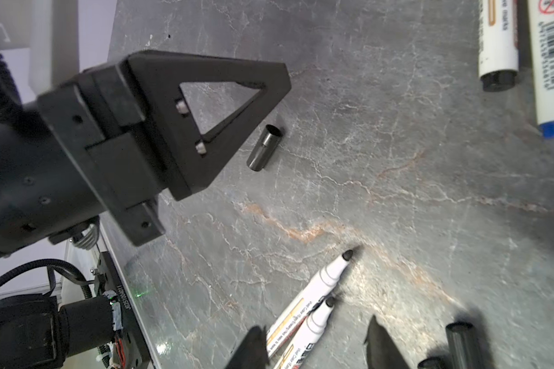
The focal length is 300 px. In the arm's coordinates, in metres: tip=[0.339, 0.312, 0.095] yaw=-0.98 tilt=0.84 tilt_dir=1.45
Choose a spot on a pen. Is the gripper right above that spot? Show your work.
Pen: at (306, 301)
Going straight down, the gripper lands at: (313, 342)
Gap right in the picture ≈ -0.064 m
Gap up in the picture ≈ -0.022 m, after correcting for the viewing angle (in raw pixels, the point is above the landing spot)
Picture right, in the arm's axes = (cos(yaw), sin(yaw)) = (cos(-0.98), sin(-0.98)) = (0.557, -0.830)
Picture up, in the arm's axes = (-sin(yaw), cos(yaw)) = (0.830, 0.557)
Move = gap right × picture right + gap up × picture up = -0.064 × (0.557, -0.830) + (-0.022) × (0.830, 0.557) = (-0.054, 0.041) m
Target = tip + move = (0.339, 0.312) + (-0.054, 0.041) = (0.285, 0.353) m
Distance to move = √((-0.054)² + 0.041²) = 0.068 m
Lined up (within 0.02 m)? 0.068 ≥ 0.02, so no
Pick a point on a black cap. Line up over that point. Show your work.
Black cap: at (497, 81)
Going straight down, the gripper lands at: (313, 342)
Gap right in the picture ≈ 0.042 m
Gap up in the picture ≈ 0.088 m
Picture right, in the arm's axes = (cos(yaw), sin(yaw)) = (cos(-0.98), sin(-0.98)) = (0.557, -0.830)
Picture up, in the arm's axes = (-sin(yaw), cos(yaw)) = (0.830, 0.557)
Move = gap right × picture right + gap up × picture up = 0.042 × (0.557, -0.830) + 0.088 × (0.830, 0.557) = (0.096, 0.014) m
Target = tip + move = (0.339, 0.312) + (0.096, 0.014) = (0.435, 0.326) m
Distance to move = √(0.096² + 0.014²) = 0.097 m
Lined up before the move (within 0.02 m)? 0.097 ≥ 0.02, so no
